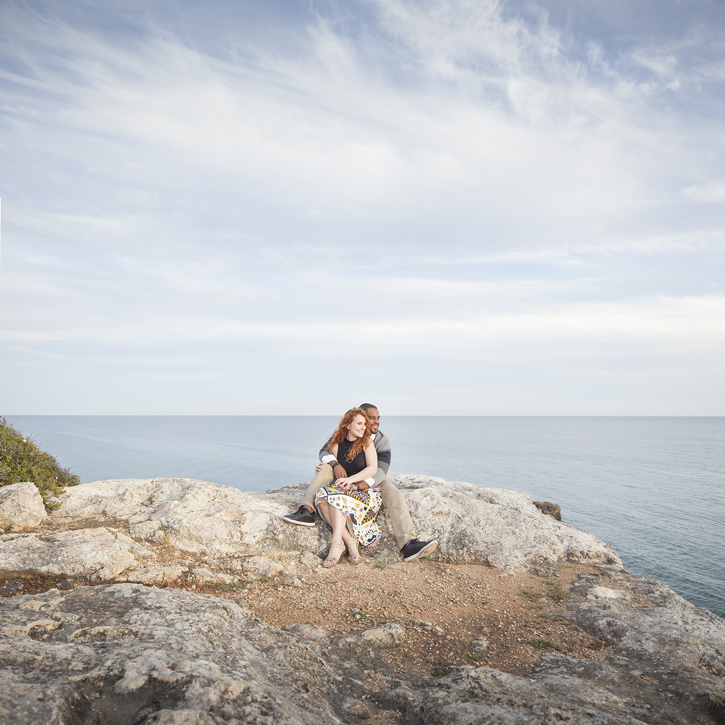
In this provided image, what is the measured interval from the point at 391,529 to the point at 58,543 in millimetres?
6499

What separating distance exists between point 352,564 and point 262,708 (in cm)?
559

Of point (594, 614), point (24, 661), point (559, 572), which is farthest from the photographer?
point (559, 572)

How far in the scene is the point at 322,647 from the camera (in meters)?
5.36

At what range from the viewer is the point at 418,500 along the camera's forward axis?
33.8 ft

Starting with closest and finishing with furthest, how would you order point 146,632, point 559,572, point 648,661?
point 146,632
point 648,661
point 559,572

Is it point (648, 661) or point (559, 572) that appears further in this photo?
point (559, 572)

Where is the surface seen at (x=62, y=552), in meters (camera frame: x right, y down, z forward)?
(-4.97, 3.15, 6.88)

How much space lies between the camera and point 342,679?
4.63 m

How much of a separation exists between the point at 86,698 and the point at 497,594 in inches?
261

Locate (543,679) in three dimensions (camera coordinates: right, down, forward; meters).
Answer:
(2.06, 3.62, 4.75)

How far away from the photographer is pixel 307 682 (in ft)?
14.0

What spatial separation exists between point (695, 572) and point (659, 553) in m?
3.49

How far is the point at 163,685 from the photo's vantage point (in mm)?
3232

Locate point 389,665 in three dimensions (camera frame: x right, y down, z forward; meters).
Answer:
(0.33, 3.74, 5.13)

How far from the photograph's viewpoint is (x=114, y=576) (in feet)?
22.3

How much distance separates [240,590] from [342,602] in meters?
1.76

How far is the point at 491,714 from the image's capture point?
371cm

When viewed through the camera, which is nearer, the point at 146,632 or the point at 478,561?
the point at 146,632

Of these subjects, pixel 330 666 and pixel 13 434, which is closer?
pixel 330 666

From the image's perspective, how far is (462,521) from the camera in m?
9.77

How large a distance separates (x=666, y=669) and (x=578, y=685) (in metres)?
1.56

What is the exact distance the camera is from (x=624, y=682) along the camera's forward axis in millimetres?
4871
